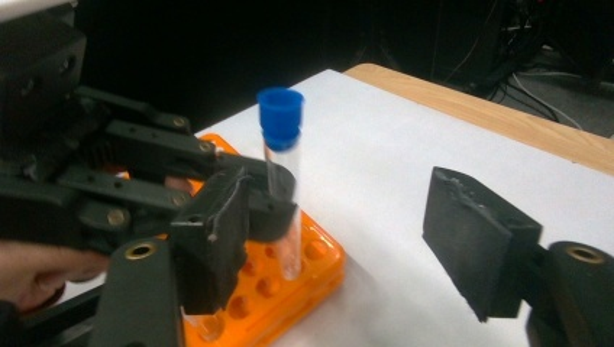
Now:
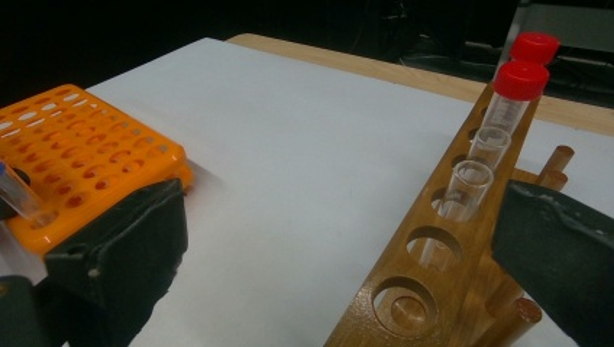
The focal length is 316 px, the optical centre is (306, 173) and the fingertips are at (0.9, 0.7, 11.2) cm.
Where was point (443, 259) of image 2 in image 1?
out of view
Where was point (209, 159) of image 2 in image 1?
[356, 247]
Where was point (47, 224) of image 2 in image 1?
[216, 338]
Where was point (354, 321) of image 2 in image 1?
out of view
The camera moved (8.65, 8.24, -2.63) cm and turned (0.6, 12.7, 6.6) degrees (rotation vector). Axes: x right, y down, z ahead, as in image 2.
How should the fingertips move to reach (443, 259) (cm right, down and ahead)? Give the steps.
Match in image 1: out of view, so can't triangulate
Estimated depth ≈ 14.0 cm
Right of the camera = (x − centre x) × depth / focal length = (443 − 306) × 14.0 / 316 = 6.1 cm
Down from the camera = (y − centre y) × depth / focal length = (259 − 173) × 14.0 / 316 = 3.8 cm
Offset = (right, down, depth) − fingertips = (6.1, 3.8, 14.0) − (0.9, 0.7, 11.2) = (5.2, 3.1, 2.8) cm
Between the fingers? no
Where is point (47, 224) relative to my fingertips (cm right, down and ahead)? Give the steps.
Match in image 1: (216, 338)
Lens distortion: small
With the camera's turn undone = (216, 338) rotated by (-0.6, -12.7, -6.6) degrees = (156, 371)
Shift in y = 371 − 224 = 147 px
Pixels from centre = 371 − 173 = 198 px
Depth = (focal length × move down − pixels from centre × move ahead) / shift = (316 × 8.24 − 198 × (-2.63)) / 147 = (2603.84 − (-520.74)) / 147 = 3124.58 / 147 = 21.3 cm
Right of the camera ≈ -17.7 cm
Down from the camera ≈ 3.5 cm
Offset = (right, down, depth) − fingertips = (-17.7, 3.5, 21.3) − (0.9, 0.7, 11.2) = (-18.6, 2.8, 10.1) cm
Between the fingers? no
